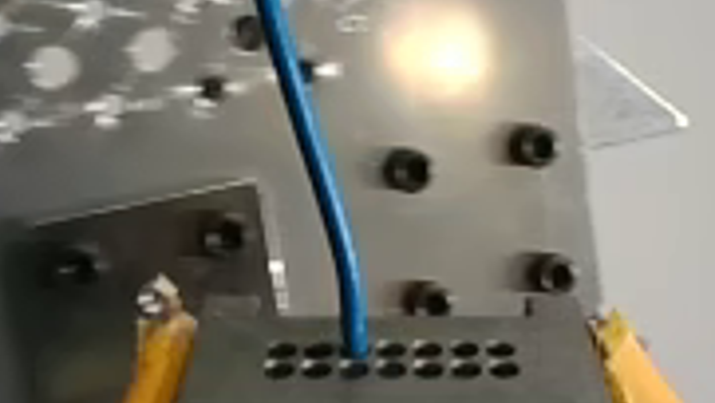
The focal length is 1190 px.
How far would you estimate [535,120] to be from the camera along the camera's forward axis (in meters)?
0.267

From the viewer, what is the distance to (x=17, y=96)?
0.786ft

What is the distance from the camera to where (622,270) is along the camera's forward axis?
1.020 ft

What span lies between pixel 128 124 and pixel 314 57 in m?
0.041

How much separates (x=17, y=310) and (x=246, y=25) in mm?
75

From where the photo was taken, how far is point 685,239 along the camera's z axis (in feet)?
1.025

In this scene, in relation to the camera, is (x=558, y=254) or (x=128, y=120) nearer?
(x=128, y=120)

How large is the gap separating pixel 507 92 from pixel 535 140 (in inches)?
0.49

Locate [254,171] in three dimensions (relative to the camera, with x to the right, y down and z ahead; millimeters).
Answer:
(-22, -6, 253)

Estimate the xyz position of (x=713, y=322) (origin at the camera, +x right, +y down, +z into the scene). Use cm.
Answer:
(9.6, 3.2, 32.0)

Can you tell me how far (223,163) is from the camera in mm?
252

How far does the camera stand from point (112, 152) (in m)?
0.246

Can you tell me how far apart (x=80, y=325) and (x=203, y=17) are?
0.224 ft

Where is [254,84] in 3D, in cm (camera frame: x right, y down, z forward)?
(-2.2, -2.5, 25.1)

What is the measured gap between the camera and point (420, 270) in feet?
0.868

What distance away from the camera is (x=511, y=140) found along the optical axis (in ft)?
0.872

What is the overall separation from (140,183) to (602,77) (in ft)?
0.371

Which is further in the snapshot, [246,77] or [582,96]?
[582,96]

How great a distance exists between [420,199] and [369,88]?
0.089ft

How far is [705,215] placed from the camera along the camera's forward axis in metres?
0.312
